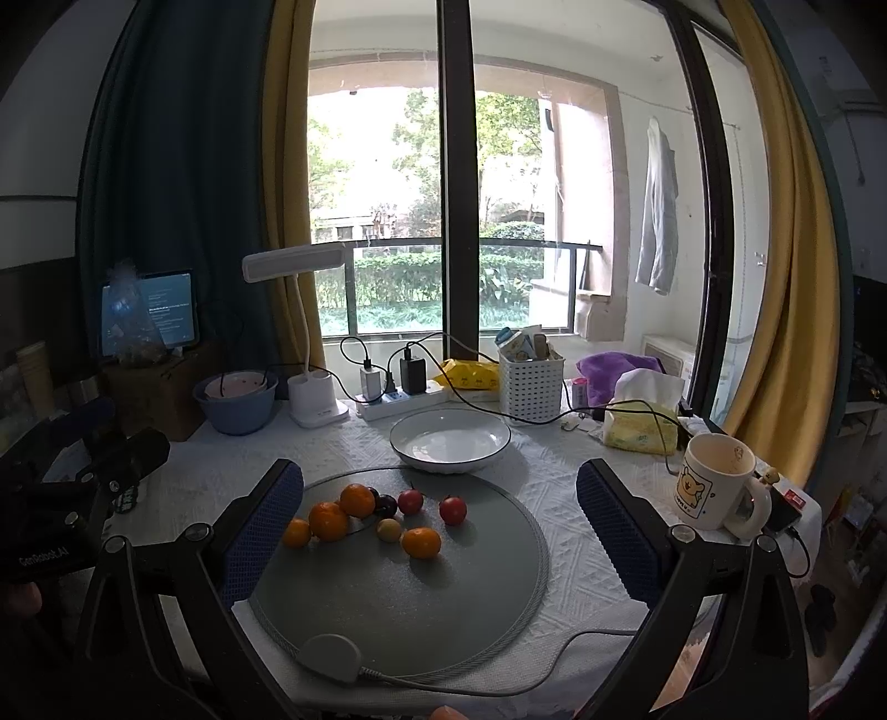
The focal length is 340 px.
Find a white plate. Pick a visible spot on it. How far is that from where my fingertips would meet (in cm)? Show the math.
Where the fingertips would meet: at (442, 455), depth ≈ 12.9 cm
White plate: at (444, 441), depth ≈ 51.6 cm
Forward = object depth - fingertip depth = 51.6 - 12.9 = 38.7 cm
Right of the fingertips ≈ 0.8 cm
Down from the fingertips ≈ 8.5 cm
Straight-line distance = √(forward² + right² + down²) = √(38.7² + 0.8² + 8.5²) = 39.6 cm
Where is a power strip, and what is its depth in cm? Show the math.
Pixel: (395, 403)
Opposite edges: (356, 410), (449, 388)
Size in the image = √((449 - 356)² + (410 - 388)²) = 96 px
Real size ≈ 18.5 cm
Depth = focal length × real size / size in the image = 340 × 18.5 / 96 = 65.5 cm
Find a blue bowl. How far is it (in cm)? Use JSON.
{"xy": [232, 416], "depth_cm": 48.7}
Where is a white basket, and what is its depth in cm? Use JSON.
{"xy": [531, 386], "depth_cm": 54.2}
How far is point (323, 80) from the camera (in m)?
0.930
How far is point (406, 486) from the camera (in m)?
0.413
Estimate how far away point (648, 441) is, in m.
0.431
